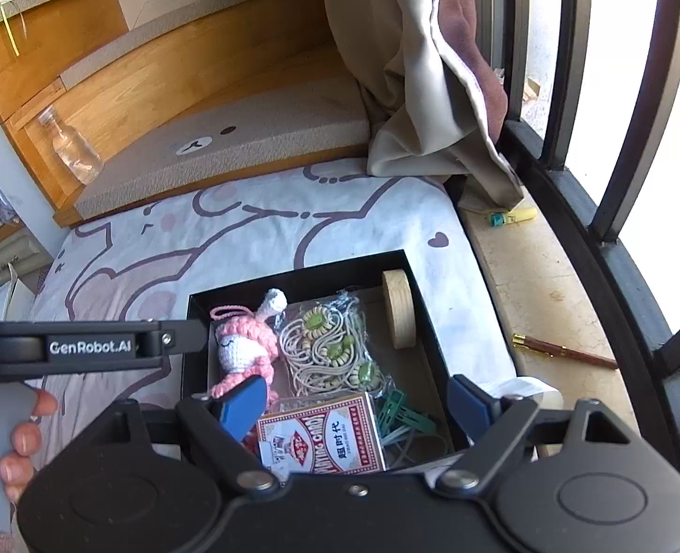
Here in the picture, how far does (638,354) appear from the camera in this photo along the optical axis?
20.8cm

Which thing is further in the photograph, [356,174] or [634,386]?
[356,174]

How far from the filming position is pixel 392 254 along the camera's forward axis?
0.970 feet

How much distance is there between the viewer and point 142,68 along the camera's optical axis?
0.54m

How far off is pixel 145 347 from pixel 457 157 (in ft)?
1.42

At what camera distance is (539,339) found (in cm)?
34.0

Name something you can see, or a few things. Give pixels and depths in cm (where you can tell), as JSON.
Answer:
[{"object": "beige curtain", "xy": [423, 86], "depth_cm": 34.2}, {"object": "black box", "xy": [301, 278], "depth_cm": 30.1}, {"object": "wooden roll", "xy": [400, 313], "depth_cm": 26.2}, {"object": "red playing-card pack", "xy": [325, 437], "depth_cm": 22.2}, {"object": "pink crocheted doll", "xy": [243, 351], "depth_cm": 27.4}, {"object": "glass bottle", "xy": [71, 149]}]

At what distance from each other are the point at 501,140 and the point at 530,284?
0.706ft

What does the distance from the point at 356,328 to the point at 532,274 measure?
0.852 ft

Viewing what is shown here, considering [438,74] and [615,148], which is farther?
[438,74]

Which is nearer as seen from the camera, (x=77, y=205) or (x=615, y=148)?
(x=615, y=148)

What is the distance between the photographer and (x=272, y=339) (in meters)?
0.29

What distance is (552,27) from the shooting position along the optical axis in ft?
0.91

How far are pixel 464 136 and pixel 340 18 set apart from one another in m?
0.34

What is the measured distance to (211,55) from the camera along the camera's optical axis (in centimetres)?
63.2

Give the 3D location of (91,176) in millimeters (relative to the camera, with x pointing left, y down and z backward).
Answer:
(493, -203, -540)

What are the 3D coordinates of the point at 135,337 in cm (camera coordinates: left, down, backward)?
(8.2, 2.3, -12.1)

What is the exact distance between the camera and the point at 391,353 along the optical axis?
28.5 cm
